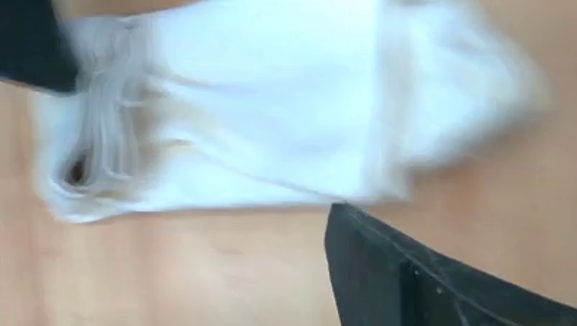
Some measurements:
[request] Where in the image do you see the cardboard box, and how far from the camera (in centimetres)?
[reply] I'd need a view that shows the cardboard box, and this one doesn't.
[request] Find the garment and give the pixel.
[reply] column 282, row 86
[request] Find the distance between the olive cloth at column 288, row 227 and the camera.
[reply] I don't see any olive cloth in this image.
